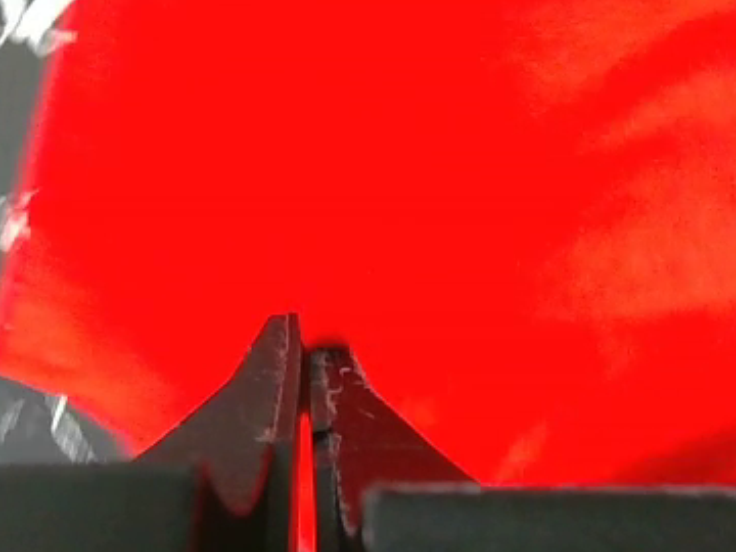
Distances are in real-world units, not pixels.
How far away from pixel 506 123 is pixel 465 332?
4.3 cm

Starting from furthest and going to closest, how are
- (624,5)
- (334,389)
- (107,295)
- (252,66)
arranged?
(107,295) > (252,66) > (624,5) > (334,389)

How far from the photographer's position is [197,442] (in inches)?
3.46

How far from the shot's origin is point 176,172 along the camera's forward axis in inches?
6.62

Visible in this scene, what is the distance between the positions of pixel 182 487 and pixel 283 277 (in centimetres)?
13.4

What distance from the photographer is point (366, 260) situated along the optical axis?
16.2cm

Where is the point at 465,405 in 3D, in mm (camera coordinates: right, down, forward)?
(20, 26, 167)

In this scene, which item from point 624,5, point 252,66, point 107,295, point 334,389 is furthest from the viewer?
point 107,295

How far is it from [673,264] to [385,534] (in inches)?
4.85

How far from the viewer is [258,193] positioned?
16.4cm

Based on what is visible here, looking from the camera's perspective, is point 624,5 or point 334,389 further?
point 624,5

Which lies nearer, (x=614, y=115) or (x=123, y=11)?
(x=614, y=115)

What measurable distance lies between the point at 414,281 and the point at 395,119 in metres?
0.03

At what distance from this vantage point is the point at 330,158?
156mm

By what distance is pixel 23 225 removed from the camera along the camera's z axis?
0.617 feet

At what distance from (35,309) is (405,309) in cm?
9.8

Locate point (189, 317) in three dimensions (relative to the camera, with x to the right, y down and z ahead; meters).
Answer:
(-0.041, 0.010, 0.182)

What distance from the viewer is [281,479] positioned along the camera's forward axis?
80 millimetres

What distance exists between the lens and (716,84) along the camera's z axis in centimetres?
13.0

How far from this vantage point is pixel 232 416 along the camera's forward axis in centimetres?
9.7

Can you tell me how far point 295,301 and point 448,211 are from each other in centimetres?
4.0

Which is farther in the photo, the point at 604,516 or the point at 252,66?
the point at 252,66

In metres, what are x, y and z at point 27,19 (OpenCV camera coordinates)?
(-0.074, -0.056, 0.165)
